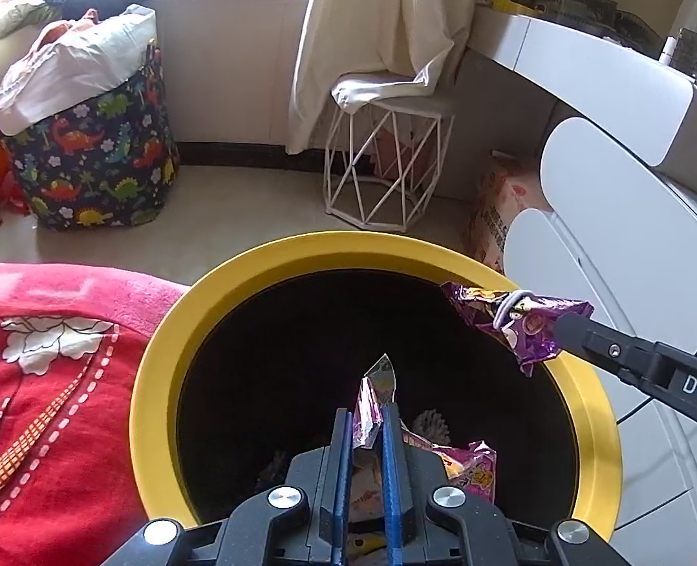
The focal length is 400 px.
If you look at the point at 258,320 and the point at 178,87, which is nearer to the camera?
the point at 258,320

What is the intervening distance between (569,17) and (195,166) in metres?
1.311

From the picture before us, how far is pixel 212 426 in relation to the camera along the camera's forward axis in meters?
0.208

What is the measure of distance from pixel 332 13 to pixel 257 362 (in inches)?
40.45

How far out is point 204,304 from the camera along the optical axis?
0.705ft

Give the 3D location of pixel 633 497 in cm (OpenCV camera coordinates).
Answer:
(35.4, 25.4, 34.2)

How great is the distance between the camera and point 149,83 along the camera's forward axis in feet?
2.949

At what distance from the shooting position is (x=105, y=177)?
35.47 inches

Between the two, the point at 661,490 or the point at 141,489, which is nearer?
the point at 141,489

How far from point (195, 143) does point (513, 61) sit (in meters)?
1.050

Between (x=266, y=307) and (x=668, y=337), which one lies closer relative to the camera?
(x=266, y=307)

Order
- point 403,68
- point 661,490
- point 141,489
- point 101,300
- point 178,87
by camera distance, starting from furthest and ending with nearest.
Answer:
1. point 178,87
2. point 403,68
3. point 661,490
4. point 101,300
5. point 141,489

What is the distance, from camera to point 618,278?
446 millimetres

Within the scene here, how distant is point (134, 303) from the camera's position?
0.825ft

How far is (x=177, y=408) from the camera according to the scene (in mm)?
174

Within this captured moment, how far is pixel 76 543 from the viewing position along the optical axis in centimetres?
11.9

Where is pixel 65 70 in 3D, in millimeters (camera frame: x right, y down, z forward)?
(-665, -527, 661)

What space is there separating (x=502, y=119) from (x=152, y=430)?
53.81 inches

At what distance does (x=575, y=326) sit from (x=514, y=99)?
126.7 centimetres

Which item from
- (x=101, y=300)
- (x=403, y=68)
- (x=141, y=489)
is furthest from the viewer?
(x=403, y=68)

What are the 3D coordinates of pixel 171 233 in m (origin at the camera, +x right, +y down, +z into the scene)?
(-0.516, -0.154, 1.077)

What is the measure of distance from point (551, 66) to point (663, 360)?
2.374 ft

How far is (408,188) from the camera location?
4.120 ft
